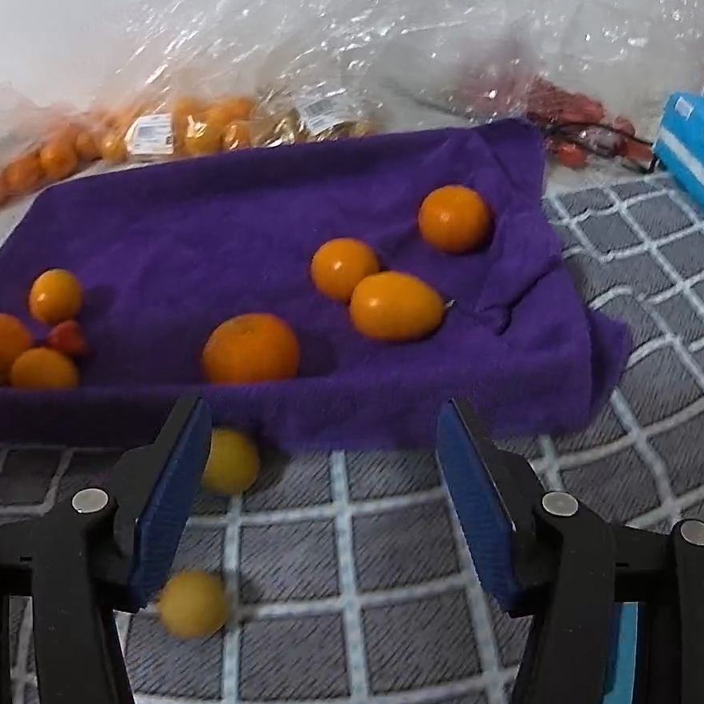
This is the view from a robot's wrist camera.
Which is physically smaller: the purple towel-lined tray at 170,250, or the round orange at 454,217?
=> the round orange
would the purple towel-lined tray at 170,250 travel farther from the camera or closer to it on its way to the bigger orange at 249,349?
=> closer
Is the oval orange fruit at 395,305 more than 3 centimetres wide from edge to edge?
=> yes
